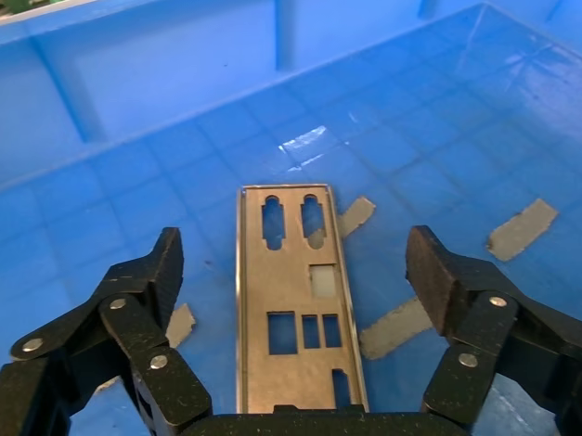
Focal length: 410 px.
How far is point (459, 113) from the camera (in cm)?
31.3
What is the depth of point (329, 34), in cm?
33.0
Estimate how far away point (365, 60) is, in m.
0.35
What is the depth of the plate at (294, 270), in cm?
22.3
